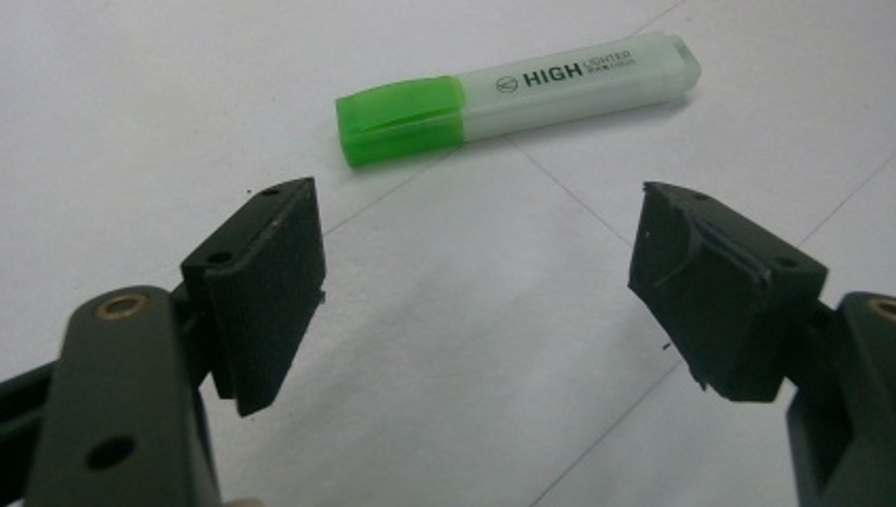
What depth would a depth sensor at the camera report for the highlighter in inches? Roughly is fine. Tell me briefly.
Approximately 6 inches.
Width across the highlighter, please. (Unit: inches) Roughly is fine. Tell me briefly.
1 inch wide.
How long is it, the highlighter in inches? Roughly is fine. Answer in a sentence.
That's around 5 inches.
